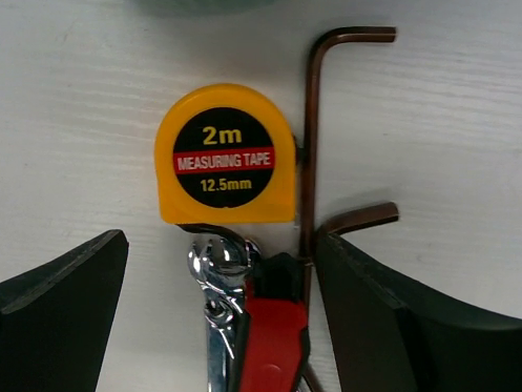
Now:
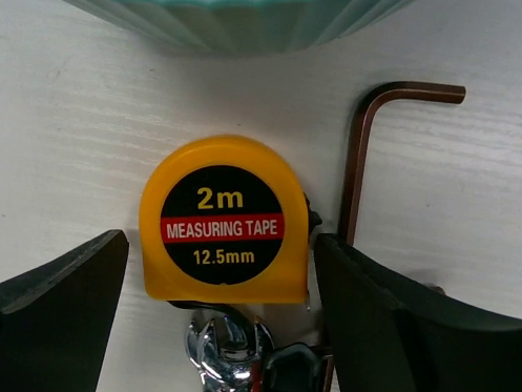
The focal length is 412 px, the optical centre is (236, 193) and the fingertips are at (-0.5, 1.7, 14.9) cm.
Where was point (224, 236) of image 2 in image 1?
[226, 167]
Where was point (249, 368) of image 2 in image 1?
[243, 279]
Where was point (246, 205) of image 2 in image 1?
[243, 140]
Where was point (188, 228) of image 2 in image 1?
[196, 161]
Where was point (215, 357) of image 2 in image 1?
[214, 273]
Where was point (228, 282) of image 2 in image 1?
[229, 205]
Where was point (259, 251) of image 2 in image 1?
[255, 179]
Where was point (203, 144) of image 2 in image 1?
[204, 91]
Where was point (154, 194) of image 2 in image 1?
[167, 135]
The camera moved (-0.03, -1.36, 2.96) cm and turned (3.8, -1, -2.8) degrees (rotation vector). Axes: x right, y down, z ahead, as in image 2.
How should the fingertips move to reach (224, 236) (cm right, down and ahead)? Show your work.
Match in image 1: (226, 167)
Lens distortion: small
With the camera's turn undone = (226, 167) rotated by (-3.8, 1, 2.8) degrees = (234, 194)
Disparity in y = 194 - 236 = -42 px
Pixels from centre = 194 - 193 = 1 px
Depth = (focal length * move down - pixels from centre * move ahead) / disparity = (412 * (-1.36) - 1 * 2.96) / (-42) = (-560.32 - 2.96) / (-42) = -563.28 / (-42) = 13.4 cm
Right of the camera = (x - centre x) * depth / focal length = (224 - 236) * 13.4 / 412 = -0.4 cm
Down from the camera = (y - centre y) * depth / focal length = (236 - 193) * 13.4 / 412 = 1.4 cm
Offset = (right, down, depth) - fingertips = (-0.4, 1.4, 13.4) - (-0.5, 1.7, 14.9) = (0.1, -0.3, -1.5) cm
Would closing now pinch that exact spot? maybe
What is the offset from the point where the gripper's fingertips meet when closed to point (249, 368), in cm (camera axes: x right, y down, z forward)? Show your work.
Match in image 1: (243, 279)
Lens distortion: small
With the camera's turn undone = (243, 279) rotated by (-3.8, 1, 2.8) degrees = (245, 308)
Disparity in y = 308 - 368 = -60 px
Pixels from centre = 308 - 193 = 115 px
Depth = (focal length * move down - pixels from centre * move ahead) / disparity = (412 * (-1.36) - 115 * 2.96) / (-60) = (-560.32 - 340.4) / (-60) = -900.72 / (-60) = 15.0 cm
Right of the camera = (x - centre x) * depth / focal length = (249 - 236) * 15.0 / 412 = 0.5 cm
Down from the camera = (y - centre y) * depth / focal length = (368 - 193) * 15.0 / 412 = 6.4 cm
Offset = (right, down, depth) - fingertips = (0.5, 6.4, 15.0) - (-0.5, 1.7, 14.9) = (1.0, 4.7, 0.1) cm
Would closing now pinch that exact spot? no
